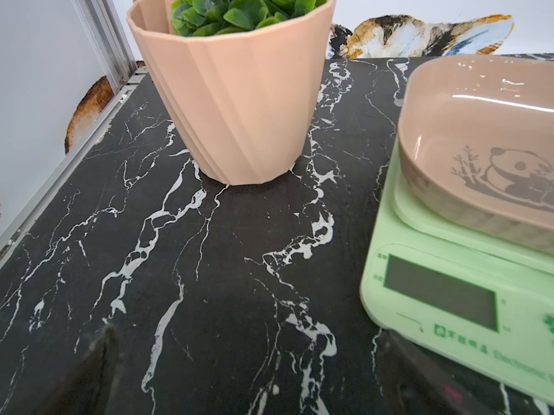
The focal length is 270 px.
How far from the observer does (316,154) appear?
0.835 feet

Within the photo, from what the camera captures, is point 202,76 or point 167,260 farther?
point 167,260

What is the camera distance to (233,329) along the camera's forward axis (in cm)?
16.4

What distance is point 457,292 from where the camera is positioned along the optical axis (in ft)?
0.516

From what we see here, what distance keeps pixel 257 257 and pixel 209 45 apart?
128mm

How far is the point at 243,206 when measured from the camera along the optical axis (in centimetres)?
22.0

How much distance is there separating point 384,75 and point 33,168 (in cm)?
43.4

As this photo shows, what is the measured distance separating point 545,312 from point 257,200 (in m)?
0.174

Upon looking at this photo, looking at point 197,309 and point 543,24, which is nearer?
point 197,309

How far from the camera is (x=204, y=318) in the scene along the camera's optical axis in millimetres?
168

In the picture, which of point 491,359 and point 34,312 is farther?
point 34,312

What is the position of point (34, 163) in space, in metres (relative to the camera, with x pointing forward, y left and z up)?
(0.291, 0.290, 0.049)

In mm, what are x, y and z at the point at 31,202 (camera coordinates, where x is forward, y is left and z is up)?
(278, 279, 5)

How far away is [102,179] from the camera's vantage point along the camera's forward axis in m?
0.242

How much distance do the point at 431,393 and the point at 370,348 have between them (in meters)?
0.082

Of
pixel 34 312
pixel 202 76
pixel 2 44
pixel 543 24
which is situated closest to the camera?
pixel 202 76

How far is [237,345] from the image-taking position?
15.9 cm

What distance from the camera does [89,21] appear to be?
343mm

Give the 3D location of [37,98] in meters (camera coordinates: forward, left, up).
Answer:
(0.288, 0.288, 0.123)

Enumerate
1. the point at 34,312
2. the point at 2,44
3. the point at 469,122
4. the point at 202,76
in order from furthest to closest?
the point at 2,44, the point at 469,122, the point at 34,312, the point at 202,76

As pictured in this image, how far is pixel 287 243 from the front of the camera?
199 mm

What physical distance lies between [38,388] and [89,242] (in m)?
0.091

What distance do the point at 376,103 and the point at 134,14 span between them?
243 millimetres
